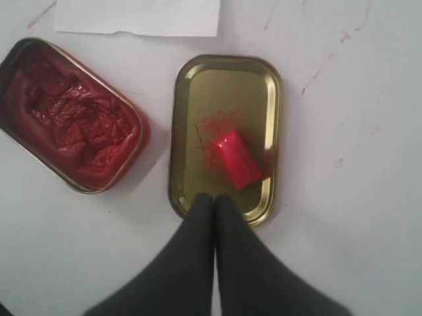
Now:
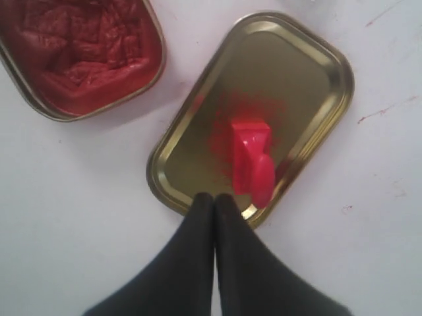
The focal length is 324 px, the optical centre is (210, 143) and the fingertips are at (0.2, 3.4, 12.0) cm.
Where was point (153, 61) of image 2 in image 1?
[138, 127]
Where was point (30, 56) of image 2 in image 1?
[67, 162]
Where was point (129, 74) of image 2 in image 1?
[128, 142]
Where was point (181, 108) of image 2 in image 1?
[171, 149]
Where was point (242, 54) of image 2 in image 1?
[194, 92]
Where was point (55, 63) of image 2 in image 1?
[83, 159]
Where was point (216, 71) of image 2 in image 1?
[183, 113]
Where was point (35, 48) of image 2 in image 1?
[68, 155]
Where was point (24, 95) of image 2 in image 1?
[72, 187]
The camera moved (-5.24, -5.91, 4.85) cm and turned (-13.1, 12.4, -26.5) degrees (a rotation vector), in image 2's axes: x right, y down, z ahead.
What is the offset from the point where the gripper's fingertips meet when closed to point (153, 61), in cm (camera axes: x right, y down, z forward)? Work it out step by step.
In image 1: (138, 127)
Lens distortion: small
Without the rotation = (138, 127) rotated by (13.1, -12.4, 26.5) degrees = (91, -4)
Parallax in y = -4 - 61 = -65 px
Pixels from centre = -4 - 143 = -147 px
Depth = (focal length · move down - pixels from centre · move ahead) / parallax = (324 · (-5.91) - (-147) · 4.85) / (-65) = (-1914.84 - (-712.95)) / (-65) = -1201.89 / (-65) = 18.5 cm
Right of the camera = (x - centre x) · depth / focal length = (153 - 210) · 18.5 / 324 = -3.3 cm
Down from the camera = (y - centre y) · depth / focal length = (61 - 143) · 18.5 / 324 = -4.7 cm
Offset = (right, down, depth) - fingertips = (-3.3, -4.7, 18.5) - (0.2, 3.4, 12.0) = (-3.5, -8.1, 6.5) cm
Between the fingers? no
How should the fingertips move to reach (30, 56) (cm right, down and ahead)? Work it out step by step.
In image 1: (67, 162)
Lens distortion: small
Without the rotation = (67, 162) rotated by (13.1, -12.4, 26.5) degrees = (-6, -9)
Parallax in y = -9 - 56 = -65 px
Pixels from centre = -9 - 143 = -152 px
Depth = (focal length · move down - pixels from centre · move ahead) / parallax = (324 · (-5.91) - (-152) · 4.85) / (-65) = (-1914.84 - (-737.2)) / (-65) = -1177.64 / (-65) = 18.1 cm
Right of the camera = (x - centre x) · depth / focal length = (30 - 210) · 18.1 / 324 = -10.1 cm
Down from the camera = (y - centre y) · depth / focal length = (56 - 143) · 18.1 / 324 = -4.9 cm
Offset = (right, down, depth) - fingertips = (-10.1, -4.9, 18.1) - (0.2, 3.4, 12.0) = (-10.3, -8.3, 6.1) cm
Between the fingers? no
